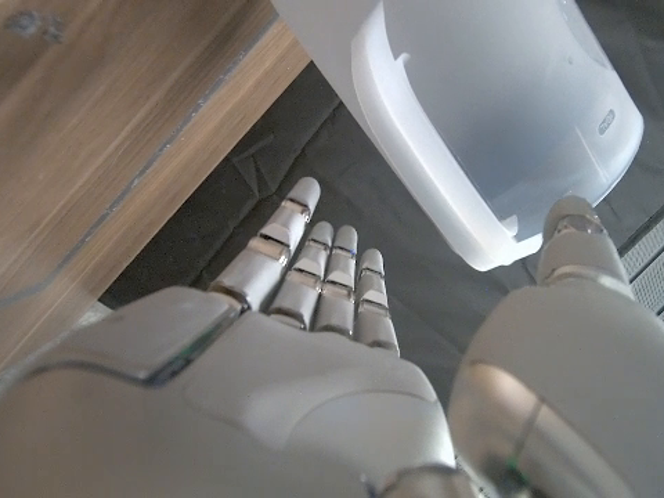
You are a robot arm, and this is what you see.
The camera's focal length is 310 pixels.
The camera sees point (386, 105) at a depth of 149 millimetres.
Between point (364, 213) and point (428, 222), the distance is 152 millimetres.
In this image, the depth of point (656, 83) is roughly 632 millimetres.
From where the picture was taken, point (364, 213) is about 684 millimetres away.
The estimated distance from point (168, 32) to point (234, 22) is 78 millimetres.
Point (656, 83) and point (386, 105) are 927 millimetres apart.
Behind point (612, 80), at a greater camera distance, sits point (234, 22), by 137 millimetres.
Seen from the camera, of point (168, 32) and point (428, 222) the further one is point (428, 222).
